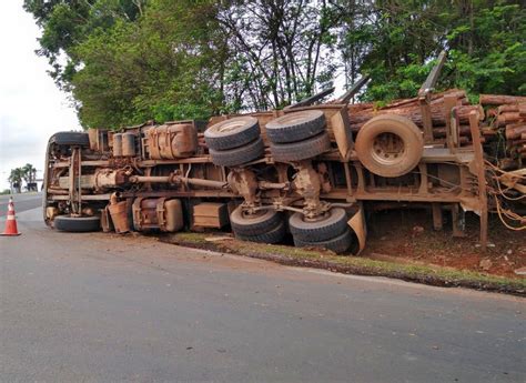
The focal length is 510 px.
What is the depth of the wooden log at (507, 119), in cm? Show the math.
Edges: (495, 122), (520, 115)
True span ≈ 33.1 cm
Apparent span = √((520 − 495)² + (122 − 115)²) = 26 px
Depth = focal length × true span ÷ apparent span = 510 × 33.1 ÷ 26 = 649.3 cm
